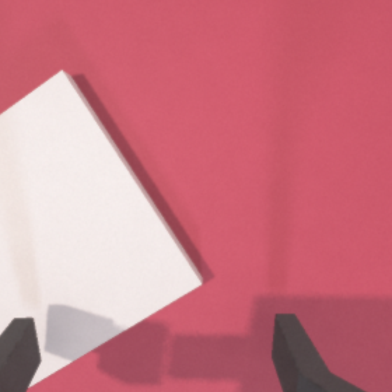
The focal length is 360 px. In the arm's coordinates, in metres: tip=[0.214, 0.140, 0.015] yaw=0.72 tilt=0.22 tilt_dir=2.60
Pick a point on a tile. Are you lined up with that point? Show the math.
Tile: pixel (39, 230)
Going straight down, the gripper lands at: (161, 321)
Offset right in the image ≈ -0.043 m
Offset up in the image ≈ 0.038 m
Image right, in the arm's axes = (cos(yaw), sin(yaw)) = (cos(0.72), sin(0.72)) = (0.752, 0.659)
Image up, in the arm's axes = (-sin(yaw), cos(yaw)) = (-0.659, 0.752)
Move = offset right × image right + offset up × image up = -0.043 × (0.752, 0.659) + 0.038 × (-0.659, 0.752) = (-0.057, 0.000) m
Target = tip + move = (0.214, 0.140) + (-0.057, 0.000) = (0.157, 0.140) m
Length of the move = √((-0.057)² + 0.000²) = 0.057 m
Lined up (within 0.02 m)? 0.057 ≥ 0.02, so no
